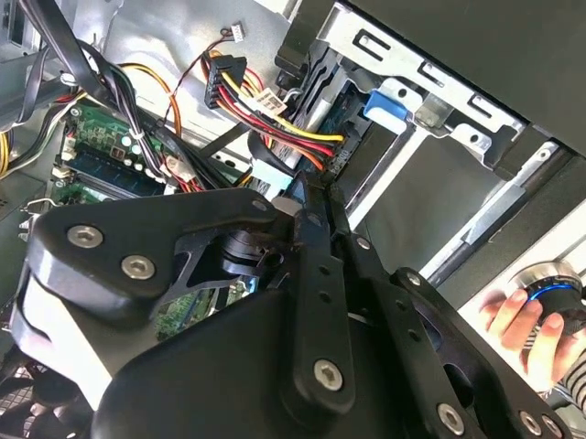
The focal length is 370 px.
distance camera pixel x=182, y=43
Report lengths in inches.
10.7 inches.
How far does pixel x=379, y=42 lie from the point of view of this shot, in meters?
0.115 meters.
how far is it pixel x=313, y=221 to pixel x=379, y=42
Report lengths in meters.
0.061 meters.
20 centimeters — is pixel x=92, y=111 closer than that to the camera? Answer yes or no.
No.
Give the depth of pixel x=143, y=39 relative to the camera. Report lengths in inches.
10.6 inches.
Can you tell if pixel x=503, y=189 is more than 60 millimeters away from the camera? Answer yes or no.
Yes.
